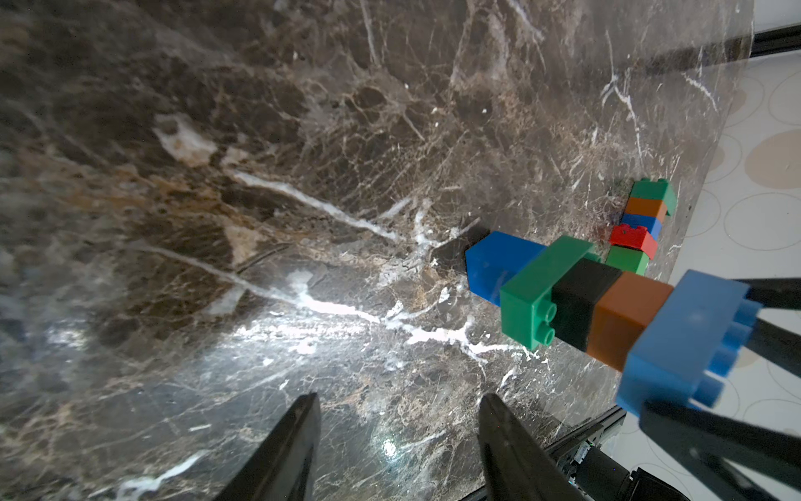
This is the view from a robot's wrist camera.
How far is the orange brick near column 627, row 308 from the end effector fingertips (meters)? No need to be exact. 0.11
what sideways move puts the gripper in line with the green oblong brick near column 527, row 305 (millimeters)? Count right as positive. 64
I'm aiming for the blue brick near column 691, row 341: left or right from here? right
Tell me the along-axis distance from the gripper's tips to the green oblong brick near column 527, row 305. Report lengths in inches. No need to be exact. 2
